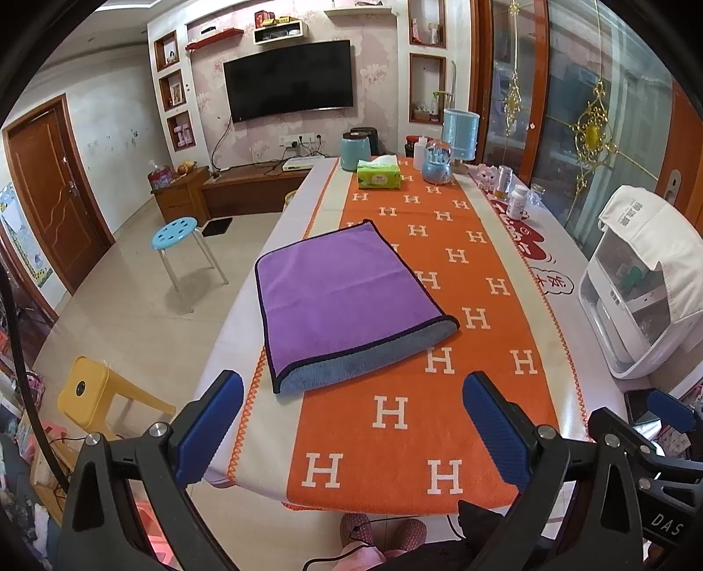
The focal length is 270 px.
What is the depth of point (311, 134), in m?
2.077
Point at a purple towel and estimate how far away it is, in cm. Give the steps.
Location: (343, 299)
Edges: (263, 330), (419, 280)
Size in the image = sqrt((419 - 263)^2 + (330 - 280)^2) = 164 px
True size ≈ 29.4 cm
Depth = focal length * true size / size in the image = 270 * 29.4 / 164 = 48.4 cm
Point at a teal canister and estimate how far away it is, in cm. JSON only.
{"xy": [355, 152], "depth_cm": 86.0}
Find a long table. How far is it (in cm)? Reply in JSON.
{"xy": [567, 264], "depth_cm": 53.3}
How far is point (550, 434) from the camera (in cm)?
6.0
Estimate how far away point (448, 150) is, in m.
0.740
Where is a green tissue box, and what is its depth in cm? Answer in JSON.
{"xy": [379, 175], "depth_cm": 76.1}
